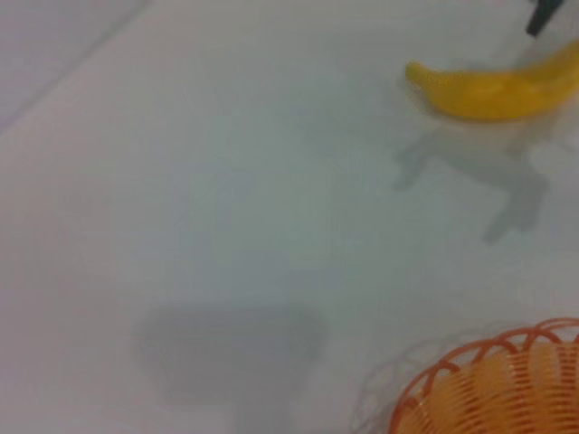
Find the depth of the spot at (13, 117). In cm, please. 45.9 centimetres
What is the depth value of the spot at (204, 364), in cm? 33.2 centimetres
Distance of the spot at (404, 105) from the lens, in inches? 18.7 inches
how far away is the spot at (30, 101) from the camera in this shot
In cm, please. 46.7 centimetres
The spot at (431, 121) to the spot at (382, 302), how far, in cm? 18.1 centimetres
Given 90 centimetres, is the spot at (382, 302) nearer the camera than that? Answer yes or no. Yes
